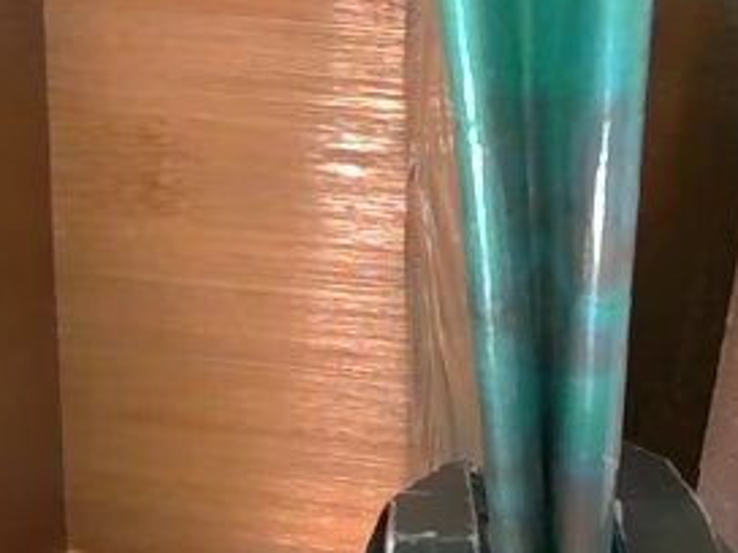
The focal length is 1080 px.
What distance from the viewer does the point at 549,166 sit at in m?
0.066

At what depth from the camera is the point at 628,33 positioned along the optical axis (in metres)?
0.064

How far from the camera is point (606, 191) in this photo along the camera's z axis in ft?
0.212

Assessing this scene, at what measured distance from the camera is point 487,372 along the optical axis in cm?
6.8

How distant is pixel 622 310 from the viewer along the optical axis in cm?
6.6

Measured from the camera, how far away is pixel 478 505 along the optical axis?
0.255 feet

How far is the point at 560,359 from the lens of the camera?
0.220 ft

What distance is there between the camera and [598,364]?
2.61 inches
